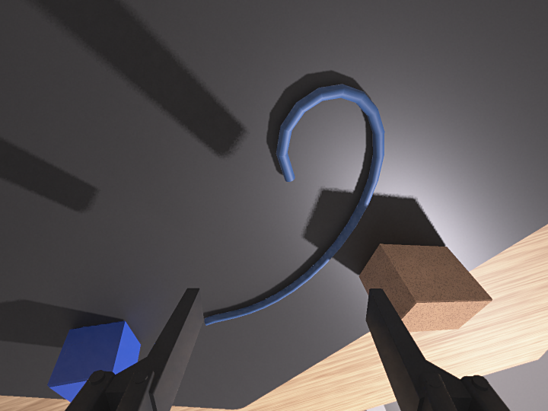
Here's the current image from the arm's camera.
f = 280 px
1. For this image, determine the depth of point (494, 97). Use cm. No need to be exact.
14 cm or so.
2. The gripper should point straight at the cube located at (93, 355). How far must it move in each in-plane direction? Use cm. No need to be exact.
Move the gripper 13 cm left and 6 cm down.
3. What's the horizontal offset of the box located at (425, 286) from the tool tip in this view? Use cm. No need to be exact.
Close to 9 cm right.
